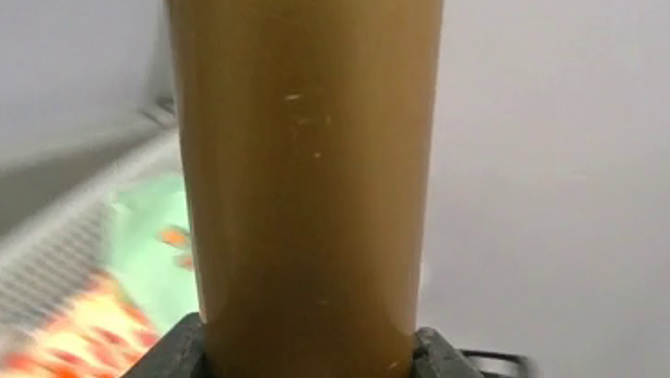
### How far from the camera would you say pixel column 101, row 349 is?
59.2 cm

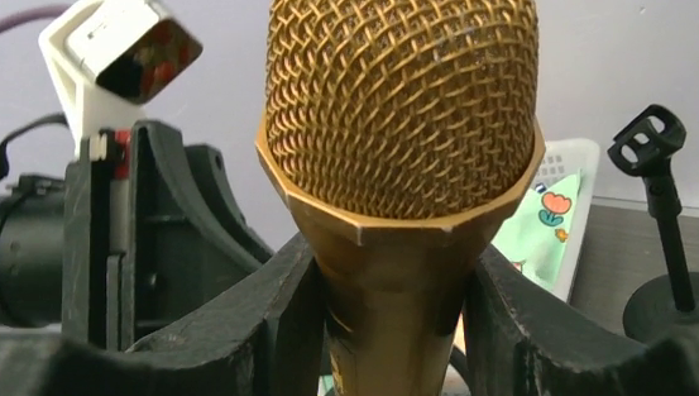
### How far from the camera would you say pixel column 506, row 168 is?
8.6 cm

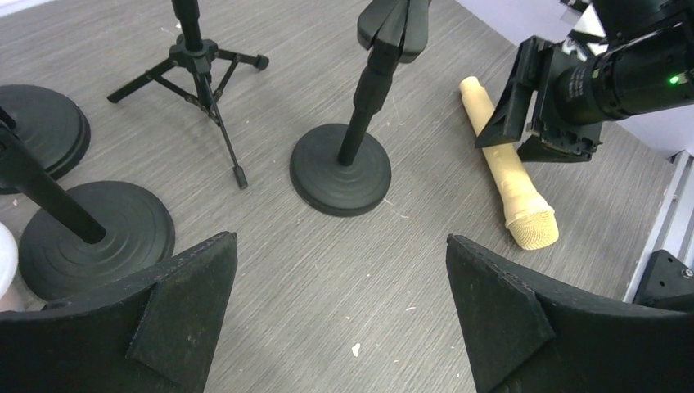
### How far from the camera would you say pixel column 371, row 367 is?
30.6 cm

